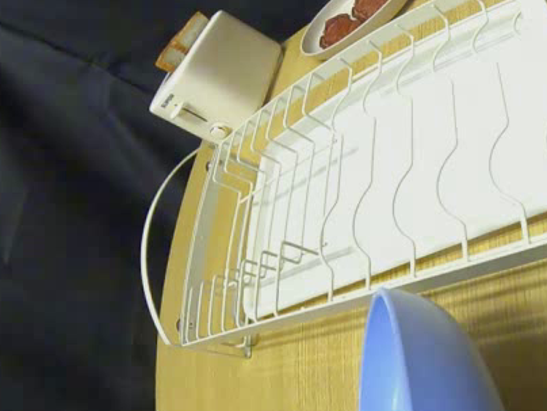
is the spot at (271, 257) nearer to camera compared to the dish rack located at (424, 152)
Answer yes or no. no
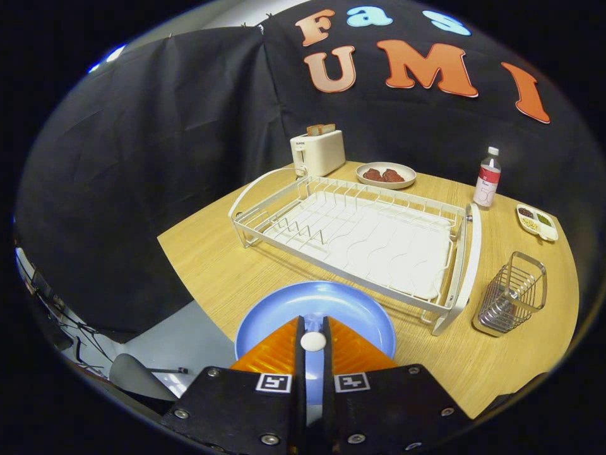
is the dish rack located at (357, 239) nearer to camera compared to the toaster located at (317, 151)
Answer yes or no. yes
